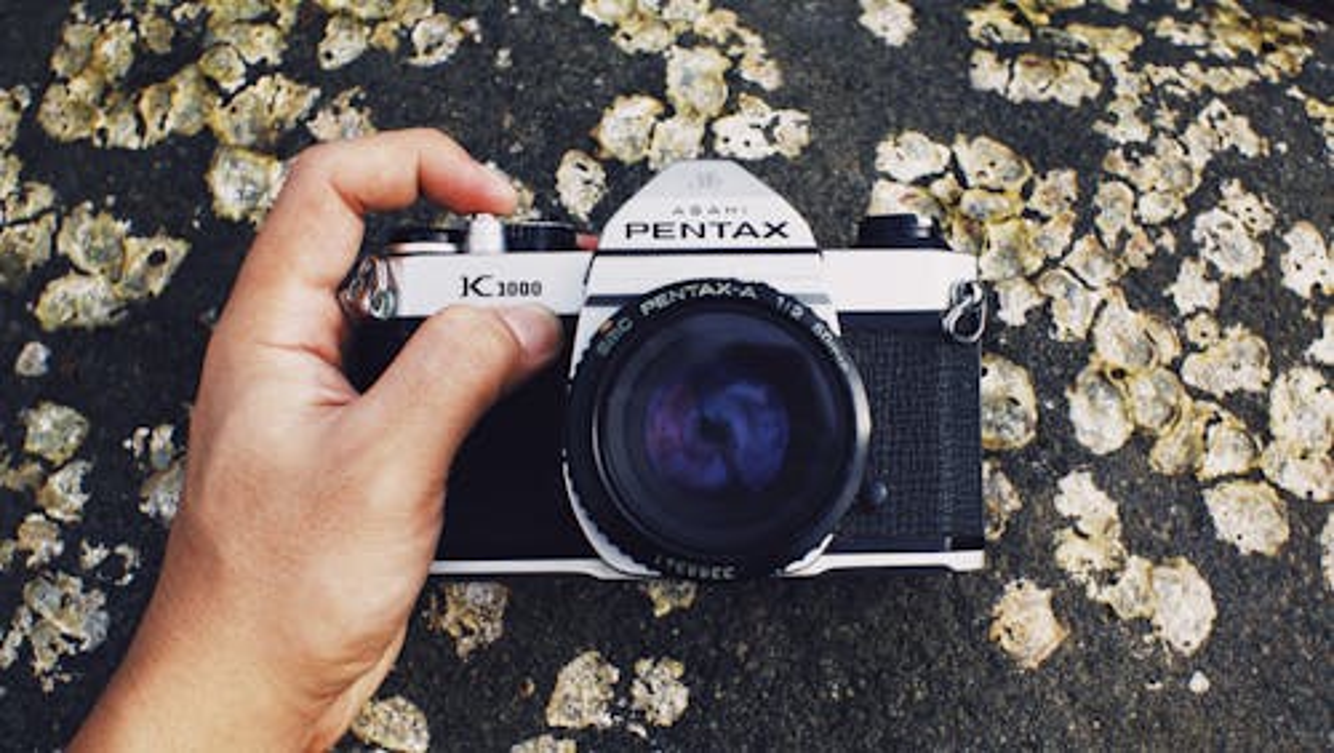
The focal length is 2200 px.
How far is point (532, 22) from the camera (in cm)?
61.5
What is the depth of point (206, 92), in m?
0.61
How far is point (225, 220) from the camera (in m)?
0.60
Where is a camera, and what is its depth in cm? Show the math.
Pixel: (703, 391)
Edge pixels: (345, 353), (975, 412)
Size in pixels = √((975 - 345)² + (412 - 353)²) = 633 px
Actual size ≈ 13.7 cm
Depth = focal length · actual size / size in pixels = 2200 · 13.7 / 633 = 47.6 cm
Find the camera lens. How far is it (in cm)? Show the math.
Pixel: (716, 431)
Edge pixels: (572, 431), (868, 431)
Size in pixels = 868 - 572 = 296 px
Actual size ≈ 6.3 cm
Depth = focal length · actual size / size in pixels = 2200 · 6.3 / 296 = 46.8 cm
